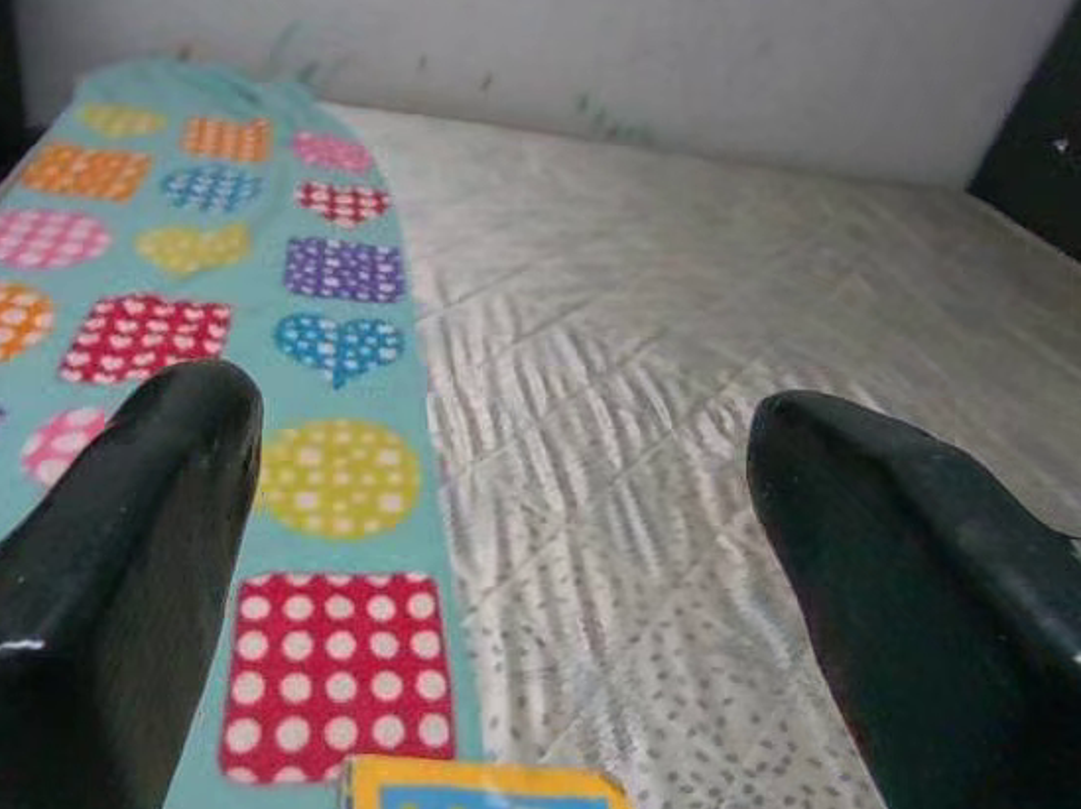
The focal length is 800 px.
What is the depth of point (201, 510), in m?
0.08
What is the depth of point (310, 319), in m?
0.79
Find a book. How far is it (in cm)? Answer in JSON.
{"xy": [483, 804], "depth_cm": 42.6}
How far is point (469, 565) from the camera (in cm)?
57.0
